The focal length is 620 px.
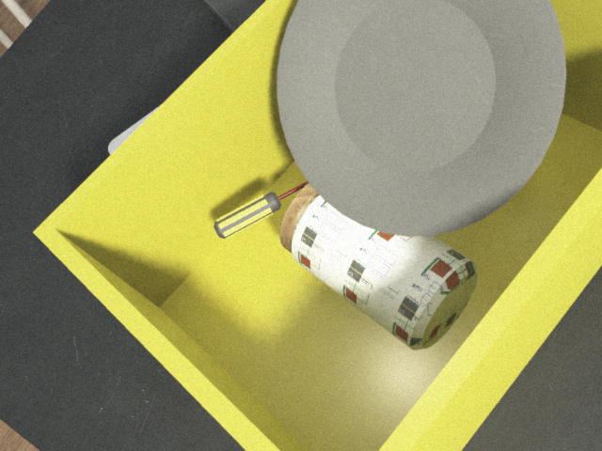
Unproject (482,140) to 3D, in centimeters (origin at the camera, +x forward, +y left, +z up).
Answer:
(43.1, -12.5, 5.9)

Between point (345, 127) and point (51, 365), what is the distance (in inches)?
14.37

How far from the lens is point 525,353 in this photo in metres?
0.447

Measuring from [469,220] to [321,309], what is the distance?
0.556 feet

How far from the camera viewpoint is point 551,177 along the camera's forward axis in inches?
21.60

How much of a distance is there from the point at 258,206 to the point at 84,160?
0.293 m

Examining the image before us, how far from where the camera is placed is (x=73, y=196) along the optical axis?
1.506 feet

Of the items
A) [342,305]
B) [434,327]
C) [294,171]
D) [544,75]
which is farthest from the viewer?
[294,171]

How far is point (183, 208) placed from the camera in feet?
1.780

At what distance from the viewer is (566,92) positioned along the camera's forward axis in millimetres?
548

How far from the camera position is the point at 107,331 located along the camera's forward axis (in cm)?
60.1

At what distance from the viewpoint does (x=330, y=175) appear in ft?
1.616

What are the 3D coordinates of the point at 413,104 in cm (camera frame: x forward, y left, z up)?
(45.4, -8.2, 8.8)

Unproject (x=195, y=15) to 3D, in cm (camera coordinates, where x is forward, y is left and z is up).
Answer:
(78.0, 13.2, 26.3)

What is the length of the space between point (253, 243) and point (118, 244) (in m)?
0.137

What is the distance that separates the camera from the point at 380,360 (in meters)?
0.514

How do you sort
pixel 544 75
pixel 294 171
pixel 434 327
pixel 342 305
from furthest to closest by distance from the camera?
1. pixel 294 171
2. pixel 342 305
3. pixel 434 327
4. pixel 544 75

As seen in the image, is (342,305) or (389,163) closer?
(389,163)

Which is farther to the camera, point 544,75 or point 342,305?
point 342,305

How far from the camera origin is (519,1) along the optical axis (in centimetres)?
39.3

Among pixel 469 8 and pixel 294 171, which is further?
pixel 294 171

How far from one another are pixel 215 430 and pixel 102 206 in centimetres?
21.1

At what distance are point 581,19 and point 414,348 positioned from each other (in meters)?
0.279
